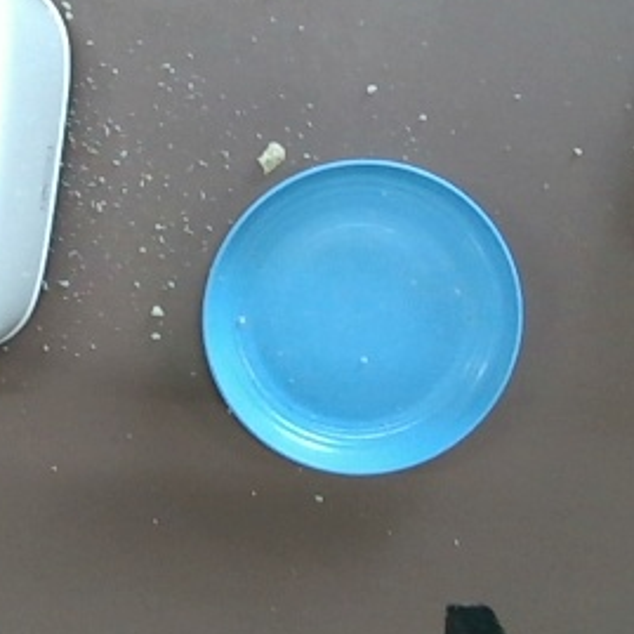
Measured across, the blue plate comes to 7.8 inches.
The estimated depth of the blue plate from the camera is 22.9 inches.
